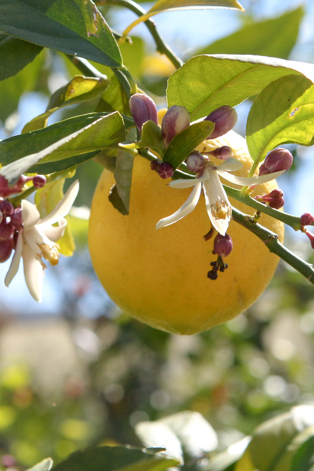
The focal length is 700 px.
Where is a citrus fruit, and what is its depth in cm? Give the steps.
Location: (176, 252)
Edge pixels: (90, 219), (266, 285)
Span in pixels = sqrt((266 - 90)**2 + (285 - 219)**2) = 188 px
Real span ~ 7.0 cm
Depth = focal length * real span / span in pixels = 700 * 7.0 / 188 = 26.1 cm
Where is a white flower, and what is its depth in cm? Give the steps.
Location: (213, 193)
Edge pixels: (156, 226), (283, 170)
Span in pixels = sqrt((283 - 156)**2 + (226 - 170)**2) = 139 px
Real span ~ 4.4 cm
Depth = focal length * real span / span in pixels = 700 * 4.4 / 139 = 22.2 cm
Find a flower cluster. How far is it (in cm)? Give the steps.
Location: (210, 171)
Edge pixels: (141, 94), (231, 247)
Span in pixels = sqrt((231 - 141)**2 + (247 - 94)**2) = 178 px
Real span ~ 5.7 cm
Depth = focal length * real span / span in pixels = 700 * 5.7 / 178 = 22.4 cm
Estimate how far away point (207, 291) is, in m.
0.260
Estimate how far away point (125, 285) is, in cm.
26.5
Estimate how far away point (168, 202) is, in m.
0.251
